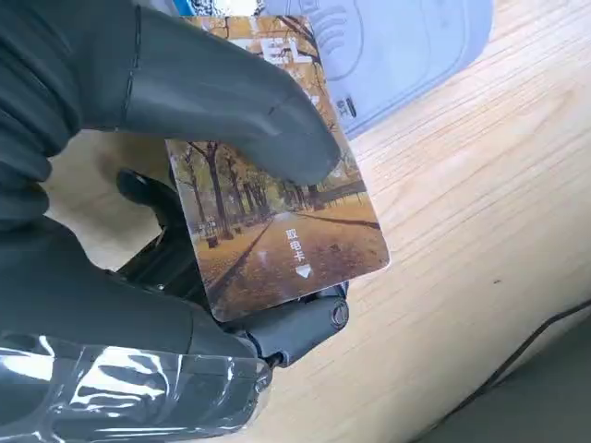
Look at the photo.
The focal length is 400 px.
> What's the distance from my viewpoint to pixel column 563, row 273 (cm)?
31.7 cm
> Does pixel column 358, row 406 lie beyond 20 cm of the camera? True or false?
True
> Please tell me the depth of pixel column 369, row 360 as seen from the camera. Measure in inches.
10.5 in
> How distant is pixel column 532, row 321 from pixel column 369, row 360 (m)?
0.167 m
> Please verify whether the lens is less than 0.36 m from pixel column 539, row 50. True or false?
True
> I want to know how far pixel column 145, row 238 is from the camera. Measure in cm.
18.5 cm
